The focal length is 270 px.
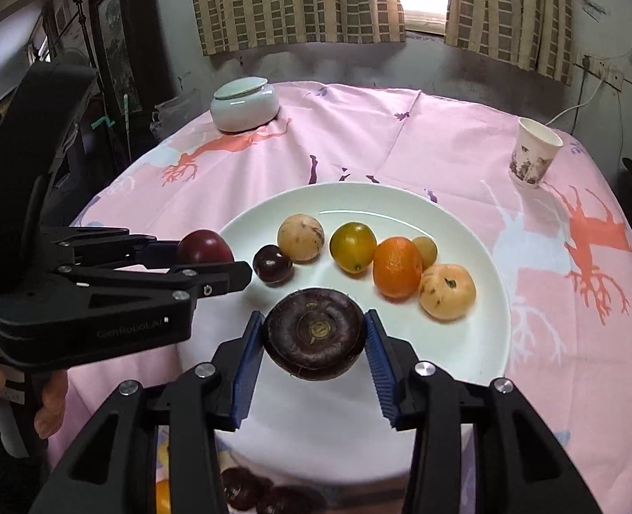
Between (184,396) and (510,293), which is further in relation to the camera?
(510,293)

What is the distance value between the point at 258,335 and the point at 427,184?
0.29m

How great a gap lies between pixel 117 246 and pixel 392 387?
0.533ft

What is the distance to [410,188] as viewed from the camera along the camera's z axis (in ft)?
1.01

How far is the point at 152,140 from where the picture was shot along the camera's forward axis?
4.260 ft

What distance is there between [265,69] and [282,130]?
887 mm

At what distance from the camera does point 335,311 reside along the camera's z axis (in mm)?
114

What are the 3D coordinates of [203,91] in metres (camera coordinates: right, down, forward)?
(-0.631, -0.920, 1.230)

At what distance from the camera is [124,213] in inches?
13.48

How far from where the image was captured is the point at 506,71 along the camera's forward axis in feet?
2.06

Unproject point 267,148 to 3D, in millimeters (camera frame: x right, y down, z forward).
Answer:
(-77, -171, 402)

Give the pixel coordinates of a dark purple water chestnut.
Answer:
[313,336]

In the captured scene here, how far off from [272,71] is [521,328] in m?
1.30

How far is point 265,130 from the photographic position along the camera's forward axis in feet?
1.48

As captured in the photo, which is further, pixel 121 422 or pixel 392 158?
pixel 392 158

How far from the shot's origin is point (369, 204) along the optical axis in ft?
0.86

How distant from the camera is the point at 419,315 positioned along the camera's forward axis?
0.656 feet

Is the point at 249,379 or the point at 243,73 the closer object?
the point at 249,379
